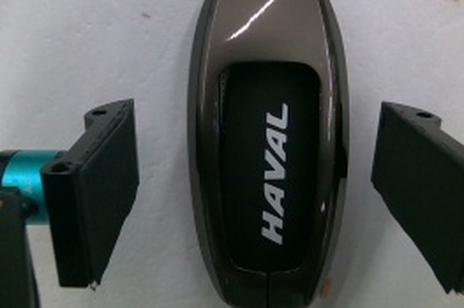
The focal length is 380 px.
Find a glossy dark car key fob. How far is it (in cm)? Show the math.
Position in the image: (267, 92)
Edges: (189, 143), (346, 143)
Span in pixels = 346 - 189 = 157 px
Physical span ~ 4.0 cm
Depth = focal length * physical span / span in pixels = 380 * 4.0 / 157 = 9.7 cm
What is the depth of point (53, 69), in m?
0.118
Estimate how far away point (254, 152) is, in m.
0.098
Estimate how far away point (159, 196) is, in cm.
11.7
